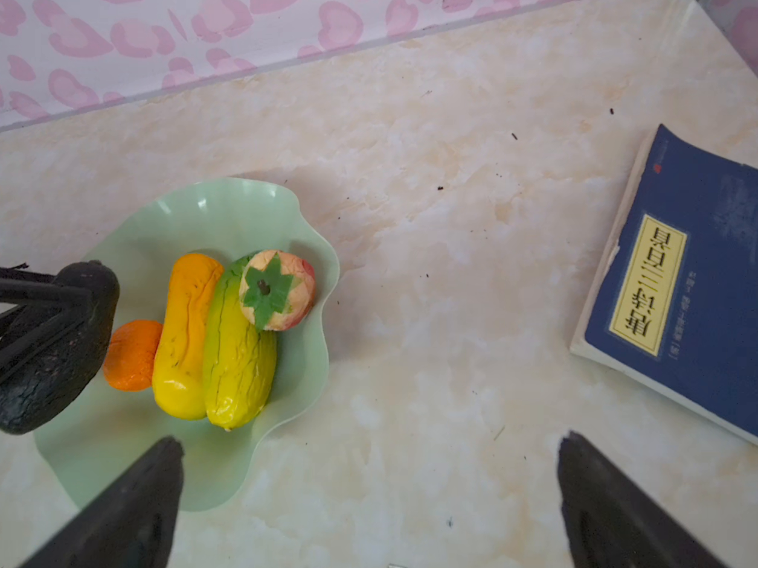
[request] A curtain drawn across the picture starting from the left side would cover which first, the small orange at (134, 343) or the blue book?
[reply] The small orange.
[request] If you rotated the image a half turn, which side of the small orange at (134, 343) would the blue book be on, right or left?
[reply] Left.
